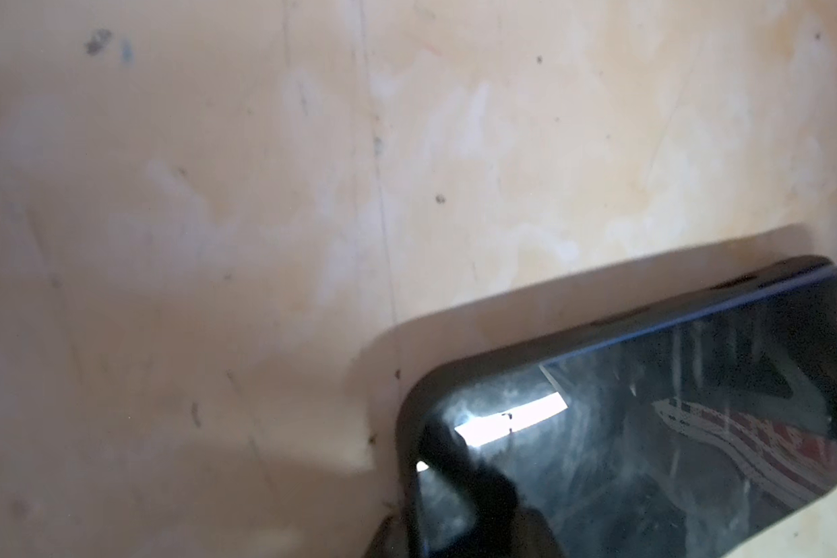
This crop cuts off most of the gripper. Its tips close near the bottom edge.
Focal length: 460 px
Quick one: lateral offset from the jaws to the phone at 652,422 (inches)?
Right by 1.9 in.

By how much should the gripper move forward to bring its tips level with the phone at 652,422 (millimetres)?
25 mm.

